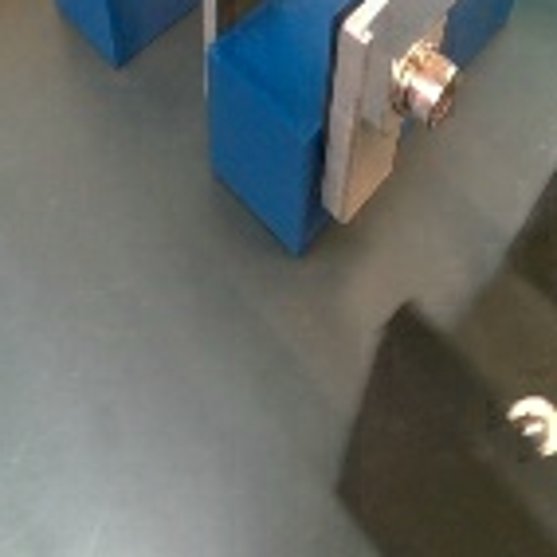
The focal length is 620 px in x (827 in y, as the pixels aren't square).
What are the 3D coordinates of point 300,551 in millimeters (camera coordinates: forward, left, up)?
(120, -4, -39)

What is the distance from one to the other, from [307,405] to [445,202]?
0.188 ft

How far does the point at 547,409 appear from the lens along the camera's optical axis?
121 mm

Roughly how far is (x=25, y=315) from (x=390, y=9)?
0.093 metres

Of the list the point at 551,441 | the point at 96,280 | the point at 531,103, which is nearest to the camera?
the point at 551,441

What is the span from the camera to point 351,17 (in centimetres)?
12.0

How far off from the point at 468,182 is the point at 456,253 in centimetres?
1.9

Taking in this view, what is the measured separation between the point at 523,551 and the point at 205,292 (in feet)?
0.270

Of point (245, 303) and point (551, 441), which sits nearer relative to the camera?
point (551, 441)

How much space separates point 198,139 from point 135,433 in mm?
63

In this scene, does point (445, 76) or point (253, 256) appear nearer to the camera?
point (445, 76)

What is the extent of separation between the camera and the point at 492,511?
83 mm

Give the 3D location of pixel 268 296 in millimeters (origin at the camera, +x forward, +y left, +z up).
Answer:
(144, 2, -3)

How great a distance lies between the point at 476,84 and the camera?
0.179 meters

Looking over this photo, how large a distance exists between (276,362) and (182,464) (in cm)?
2.7

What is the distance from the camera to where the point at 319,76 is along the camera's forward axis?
0.472ft

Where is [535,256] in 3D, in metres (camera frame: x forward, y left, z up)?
(0.140, -0.058, 0.004)

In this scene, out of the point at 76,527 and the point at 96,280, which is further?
the point at 96,280

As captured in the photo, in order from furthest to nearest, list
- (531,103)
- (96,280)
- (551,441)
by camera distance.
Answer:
(531,103) → (96,280) → (551,441)

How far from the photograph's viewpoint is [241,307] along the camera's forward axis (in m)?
0.142

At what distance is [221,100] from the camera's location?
152mm

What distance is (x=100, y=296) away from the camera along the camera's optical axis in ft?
0.463

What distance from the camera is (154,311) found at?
140mm
